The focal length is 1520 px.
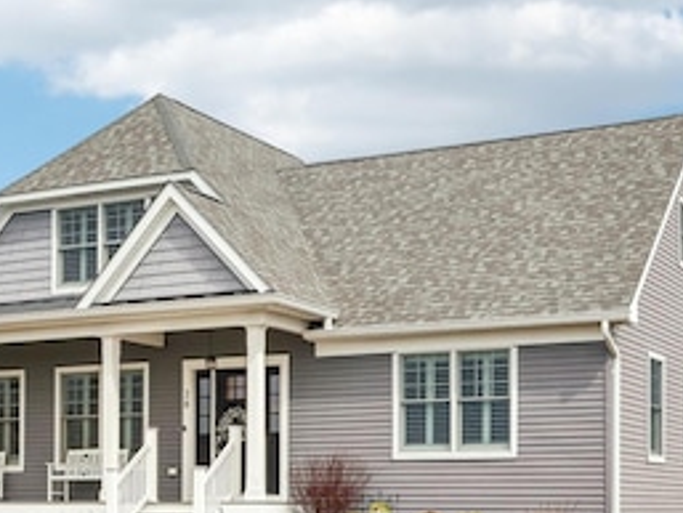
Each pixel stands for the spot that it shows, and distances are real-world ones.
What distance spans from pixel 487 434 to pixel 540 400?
1.03m

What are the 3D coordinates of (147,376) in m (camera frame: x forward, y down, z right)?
(27.00, 2.13, -3.47)

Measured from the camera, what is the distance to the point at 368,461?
24.3 m

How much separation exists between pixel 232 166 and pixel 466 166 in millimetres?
4308

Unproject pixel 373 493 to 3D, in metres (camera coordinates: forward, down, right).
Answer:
(24.18, 3.78, 0.51)

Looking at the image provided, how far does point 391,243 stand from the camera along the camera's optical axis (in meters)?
26.6

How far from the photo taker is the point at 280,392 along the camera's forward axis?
25333mm

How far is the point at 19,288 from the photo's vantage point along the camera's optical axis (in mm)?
27150

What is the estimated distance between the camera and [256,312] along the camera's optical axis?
2341 centimetres

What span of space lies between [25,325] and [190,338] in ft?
9.62

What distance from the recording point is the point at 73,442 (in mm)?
27717

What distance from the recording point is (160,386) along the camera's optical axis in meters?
26.9

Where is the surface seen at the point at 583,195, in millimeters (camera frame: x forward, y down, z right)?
(25953, -1015, 4066)

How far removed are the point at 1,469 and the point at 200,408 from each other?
445 cm

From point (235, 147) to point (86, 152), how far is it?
318 centimetres

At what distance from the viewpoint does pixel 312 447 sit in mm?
24849

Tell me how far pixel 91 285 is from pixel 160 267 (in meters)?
1.41

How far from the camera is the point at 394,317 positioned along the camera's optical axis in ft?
79.7
